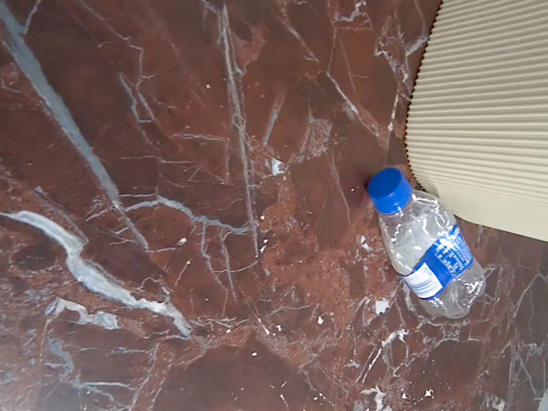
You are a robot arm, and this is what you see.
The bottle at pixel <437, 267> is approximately 6 cm in width.
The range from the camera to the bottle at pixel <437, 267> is 36 cm.
